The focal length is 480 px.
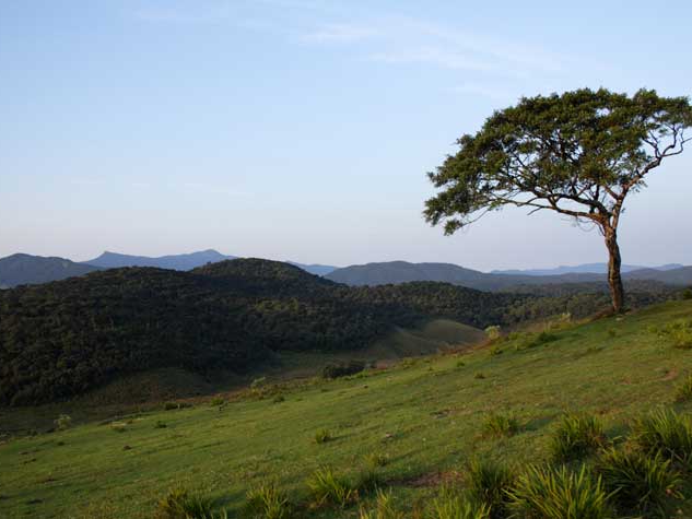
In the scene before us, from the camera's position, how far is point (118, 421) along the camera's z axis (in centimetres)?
2605

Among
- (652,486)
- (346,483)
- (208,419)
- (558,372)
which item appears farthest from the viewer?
(208,419)

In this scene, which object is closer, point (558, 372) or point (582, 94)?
point (558, 372)

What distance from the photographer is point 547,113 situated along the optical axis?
25617 millimetres

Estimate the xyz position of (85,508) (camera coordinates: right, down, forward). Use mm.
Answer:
(-5036, 4830, 9297)

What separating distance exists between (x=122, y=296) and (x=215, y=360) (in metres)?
18.7

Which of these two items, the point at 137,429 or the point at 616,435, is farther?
the point at 137,429

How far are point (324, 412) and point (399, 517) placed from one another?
11750 millimetres

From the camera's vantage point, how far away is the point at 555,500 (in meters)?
4.41

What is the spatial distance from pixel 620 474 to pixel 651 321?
61.1ft

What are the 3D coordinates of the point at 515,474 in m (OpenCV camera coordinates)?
(1.96, 2.49, 5.49)

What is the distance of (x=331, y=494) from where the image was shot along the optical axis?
634 centimetres

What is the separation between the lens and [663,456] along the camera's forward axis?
5348 millimetres

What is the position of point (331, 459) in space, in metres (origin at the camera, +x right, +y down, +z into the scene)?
(-0.27, 3.78, 9.00)

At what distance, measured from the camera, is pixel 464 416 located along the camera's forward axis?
10.6 m

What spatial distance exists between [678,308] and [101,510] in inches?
987

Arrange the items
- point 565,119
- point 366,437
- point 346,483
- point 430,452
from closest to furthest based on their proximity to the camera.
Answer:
point 346,483 → point 430,452 → point 366,437 → point 565,119

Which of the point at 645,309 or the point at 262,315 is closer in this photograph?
the point at 645,309

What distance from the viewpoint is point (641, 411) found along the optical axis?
7.45 m

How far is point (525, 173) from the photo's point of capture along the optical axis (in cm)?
2630

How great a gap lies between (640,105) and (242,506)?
27.2 m

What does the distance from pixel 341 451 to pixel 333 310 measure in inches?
2777

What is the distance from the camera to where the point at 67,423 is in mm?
30001
